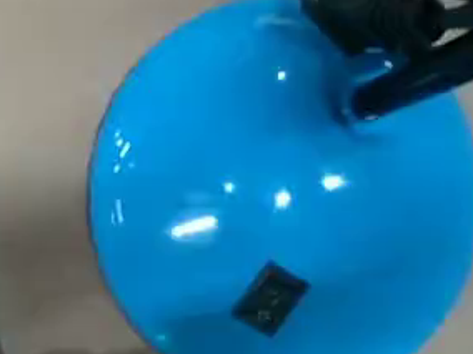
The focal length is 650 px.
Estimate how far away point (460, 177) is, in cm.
22.9
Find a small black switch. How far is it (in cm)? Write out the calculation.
Position in the image: (272, 299)
Edges: (250, 326), (289, 273)
Span in pixels = √((289 - 250)² + (326 - 273)²) = 66 px
Actual span ≈ 2.0 cm
Depth = focal length · actual span / span in pixels = 650 · 2.0 / 66 = 19.7 cm
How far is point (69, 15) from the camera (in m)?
0.217
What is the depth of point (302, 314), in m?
0.221
